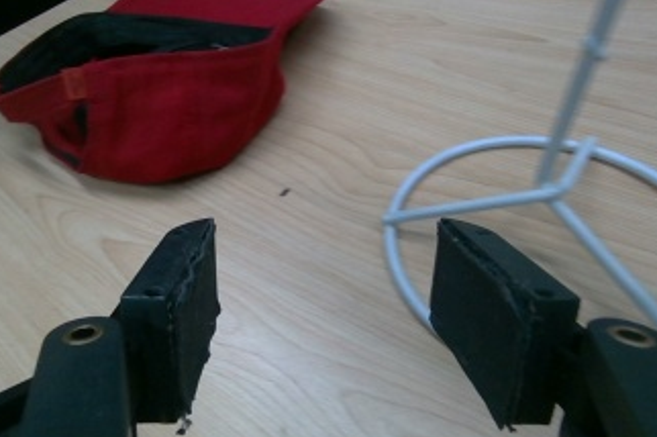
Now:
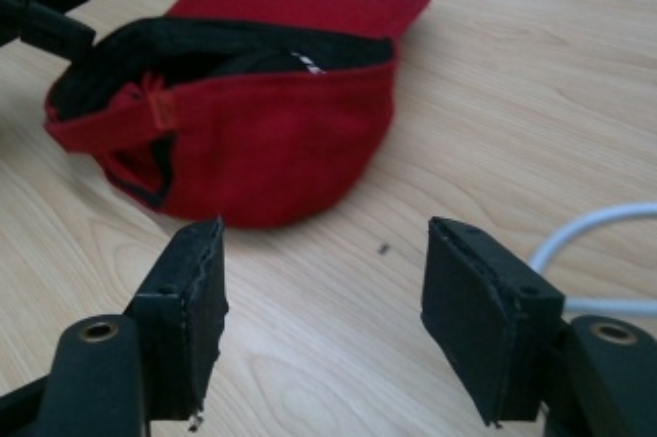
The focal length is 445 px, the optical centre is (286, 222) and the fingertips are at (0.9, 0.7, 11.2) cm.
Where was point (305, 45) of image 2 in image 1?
[227, 38]
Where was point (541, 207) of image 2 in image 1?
[413, 149]
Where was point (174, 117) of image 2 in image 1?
[84, 89]
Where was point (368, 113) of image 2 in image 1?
[244, 83]
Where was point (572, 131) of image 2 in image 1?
[442, 91]
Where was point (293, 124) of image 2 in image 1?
[182, 94]
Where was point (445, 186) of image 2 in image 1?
[338, 141]
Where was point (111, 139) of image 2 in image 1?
[36, 110]
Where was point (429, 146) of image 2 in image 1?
[326, 110]
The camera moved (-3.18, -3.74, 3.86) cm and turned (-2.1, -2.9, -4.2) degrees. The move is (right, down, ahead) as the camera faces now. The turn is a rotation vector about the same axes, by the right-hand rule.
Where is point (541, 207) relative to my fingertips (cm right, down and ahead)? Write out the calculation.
Match in image 1: (413, 149)
Lens distortion: small
With the camera's turn undone = (413, 149) rotated by (2.1, 2.9, 4.2) degrees = (444, 141)
Parallax in x = 444 − 541 = -97 px
Pixels from centre = 444 − 286 = 158 px
Depth = (focal length × move right − pixels from centre × move ahead) / parallax = (445 × (-3.18) − 158 × 3.86) / (-97) = (-1415.1 − 609.88) / (-97) = -2024.98 / (-97) = 20.9 cm
Right of the camera = (x − centre x) × depth / focal length = (541 − 286) × 20.9 / 445 = 12.0 cm
Down from the camera = (y − centre y) × depth / focal length = (207 − 222) × 20.9 / 445 = -0.7 cm
Offset = (right, down, depth) − fingertips = (12.0, -0.7, 20.9) − (0.9, 0.7, 11.2) = (11.1, -1.4, 9.7) cm
Between the fingers? no
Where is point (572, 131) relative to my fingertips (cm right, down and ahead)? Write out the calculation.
Match in image 1: (442, 91)
Lens distortion: small
With the camera's turn undone = (442, 91) rotated by (2.1, 2.9, 4.2) degrees = (480, 83)
Parallax in x = 480 − 572 = -92 px
Pixels from centre = 480 − 286 = 194 px
Depth = (focal length × move right − pixels from centre × move ahead) / parallax = (445 × (-3.18) − 194 × 3.86) / (-92) = (-1415.1 − 748.84) / (-92) = -2163.94 / (-92) = 23.5 cm
Right of the camera = (x − centre x) × depth / focal length = (572 − 286) × 23.5 / 445 = 15.1 cm
Down from the camera = (y − centre y) × depth / focal length = (131 − 222) × 23.5 / 445 = -4.8 cm
Offset = (right, down, depth) − fingertips = (15.1, -4.8, 23.5) − (0.9, 0.7, 11.2) = (14.2, -5.5, 12.3) cm
Between the fingers? no
